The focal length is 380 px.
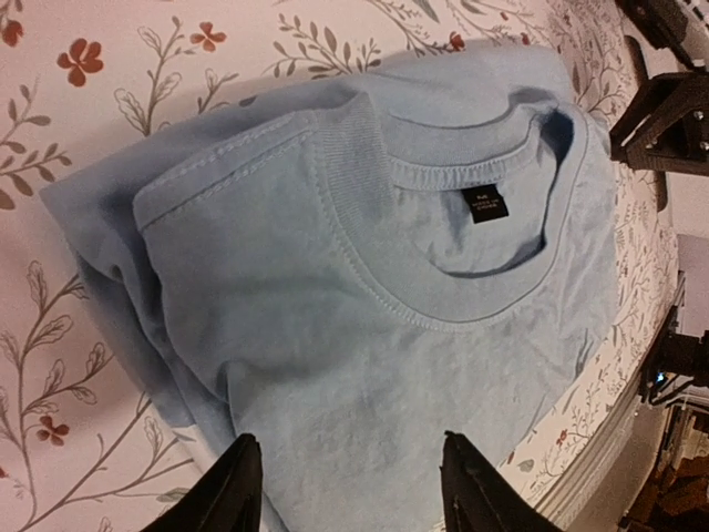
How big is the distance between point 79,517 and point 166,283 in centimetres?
10.7

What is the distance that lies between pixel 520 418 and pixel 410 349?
103 millimetres

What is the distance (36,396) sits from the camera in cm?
9.0

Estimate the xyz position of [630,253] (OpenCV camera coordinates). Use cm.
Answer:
(29.8, -0.8, 32.7)

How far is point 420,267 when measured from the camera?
0.142m

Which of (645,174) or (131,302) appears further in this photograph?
(645,174)

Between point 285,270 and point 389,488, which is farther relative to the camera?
point 389,488

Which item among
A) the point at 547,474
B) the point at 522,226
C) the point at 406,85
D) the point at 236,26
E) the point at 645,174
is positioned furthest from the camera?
the point at 645,174

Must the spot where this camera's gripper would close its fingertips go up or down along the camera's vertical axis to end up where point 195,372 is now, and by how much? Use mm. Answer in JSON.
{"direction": "up", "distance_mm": 18}

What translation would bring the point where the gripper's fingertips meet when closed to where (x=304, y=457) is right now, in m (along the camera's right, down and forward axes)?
(-0.017, 0.017, 0.027)

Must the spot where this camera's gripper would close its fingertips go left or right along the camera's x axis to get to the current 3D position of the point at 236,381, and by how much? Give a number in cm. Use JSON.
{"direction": "left", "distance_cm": 3.5}

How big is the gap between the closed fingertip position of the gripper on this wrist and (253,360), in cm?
4.1

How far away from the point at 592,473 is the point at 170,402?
0.463 m

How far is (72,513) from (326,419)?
10.9 cm

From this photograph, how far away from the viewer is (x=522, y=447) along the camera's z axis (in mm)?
235

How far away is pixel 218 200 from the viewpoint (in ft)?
0.298

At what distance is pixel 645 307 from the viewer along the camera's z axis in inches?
14.85

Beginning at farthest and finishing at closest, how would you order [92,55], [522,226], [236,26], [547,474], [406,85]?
[547,474]
[522,226]
[406,85]
[236,26]
[92,55]

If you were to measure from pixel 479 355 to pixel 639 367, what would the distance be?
414 mm

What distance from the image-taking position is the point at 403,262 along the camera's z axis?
0.136 meters

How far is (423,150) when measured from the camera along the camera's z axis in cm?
14.5

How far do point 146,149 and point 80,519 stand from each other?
13.8 centimetres

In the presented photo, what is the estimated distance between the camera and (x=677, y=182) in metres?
0.346

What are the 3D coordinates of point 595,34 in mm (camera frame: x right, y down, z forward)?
(244, -226, 276)

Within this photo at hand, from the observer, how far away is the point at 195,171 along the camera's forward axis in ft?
0.281

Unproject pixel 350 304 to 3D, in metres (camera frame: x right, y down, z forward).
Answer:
(0.000, 0.015, 0.128)

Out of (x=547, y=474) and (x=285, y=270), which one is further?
(x=547, y=474)
